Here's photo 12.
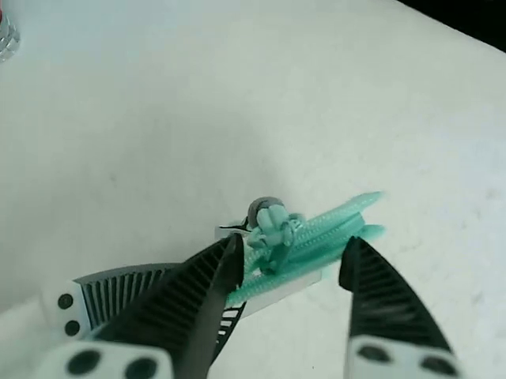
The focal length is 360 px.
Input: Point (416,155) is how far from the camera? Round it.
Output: 0.35 m
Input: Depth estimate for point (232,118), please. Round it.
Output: 0.36 m
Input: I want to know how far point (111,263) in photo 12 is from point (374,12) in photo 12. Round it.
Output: 0.37 m
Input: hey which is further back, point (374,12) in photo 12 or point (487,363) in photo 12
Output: point (374,12) in photo 12
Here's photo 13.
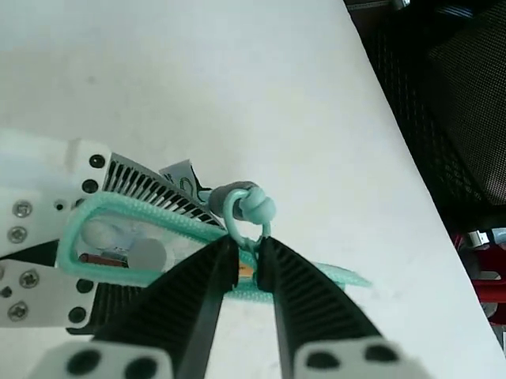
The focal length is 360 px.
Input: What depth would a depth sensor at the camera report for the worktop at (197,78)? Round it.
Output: 0.35 m
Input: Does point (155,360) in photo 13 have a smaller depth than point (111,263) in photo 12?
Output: yes
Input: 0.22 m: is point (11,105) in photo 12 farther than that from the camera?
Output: yes
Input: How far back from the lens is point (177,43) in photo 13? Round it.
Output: 0.34 m
